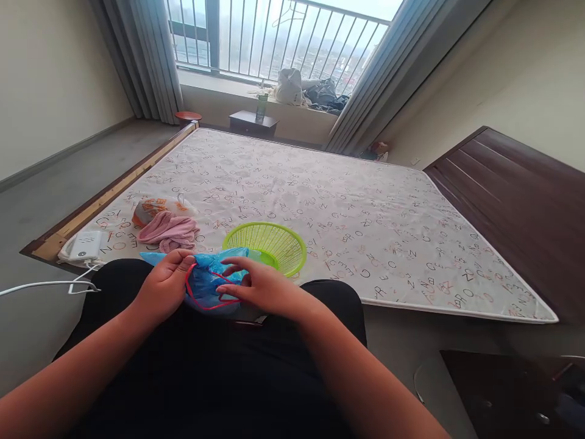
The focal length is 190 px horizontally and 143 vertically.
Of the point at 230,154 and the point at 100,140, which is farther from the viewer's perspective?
the point at 100,140

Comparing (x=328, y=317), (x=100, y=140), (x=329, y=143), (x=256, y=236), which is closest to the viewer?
(x=328, y=317)

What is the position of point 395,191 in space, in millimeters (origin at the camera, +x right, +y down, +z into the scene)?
(747, -279, 1524)

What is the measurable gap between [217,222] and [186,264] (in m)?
0.599

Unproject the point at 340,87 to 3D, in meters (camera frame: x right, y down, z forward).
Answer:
(0.550, -2.067, 2.346)

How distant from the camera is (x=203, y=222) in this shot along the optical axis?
0.804m

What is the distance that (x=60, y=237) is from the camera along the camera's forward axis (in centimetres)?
56.5

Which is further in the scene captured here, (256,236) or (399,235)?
(399,235)

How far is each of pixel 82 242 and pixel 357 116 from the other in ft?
8.320

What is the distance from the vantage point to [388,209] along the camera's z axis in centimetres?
131.9

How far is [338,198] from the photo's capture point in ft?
4.091

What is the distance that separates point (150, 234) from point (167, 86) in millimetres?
2112

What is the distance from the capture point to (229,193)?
98.2cm

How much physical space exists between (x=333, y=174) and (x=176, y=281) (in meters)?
1.399

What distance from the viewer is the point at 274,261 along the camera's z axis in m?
0.775

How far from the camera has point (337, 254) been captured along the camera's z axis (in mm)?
898

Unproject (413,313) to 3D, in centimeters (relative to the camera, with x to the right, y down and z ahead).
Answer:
(62.9, 66.0, 109.6)

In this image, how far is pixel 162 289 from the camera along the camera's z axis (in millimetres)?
228

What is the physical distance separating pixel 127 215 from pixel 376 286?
112.6cm

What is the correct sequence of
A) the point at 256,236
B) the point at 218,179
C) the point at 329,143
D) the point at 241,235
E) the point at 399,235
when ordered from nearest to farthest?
1. the point at 241,235
2. the point at 256,236
3. the point at 218,179
4. the point at 399,235
5. the point at 329,143

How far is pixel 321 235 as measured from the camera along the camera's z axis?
0.966 meters

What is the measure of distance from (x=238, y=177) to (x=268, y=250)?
656 mm

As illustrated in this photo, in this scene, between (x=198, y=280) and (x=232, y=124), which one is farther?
(x=232, y=124)
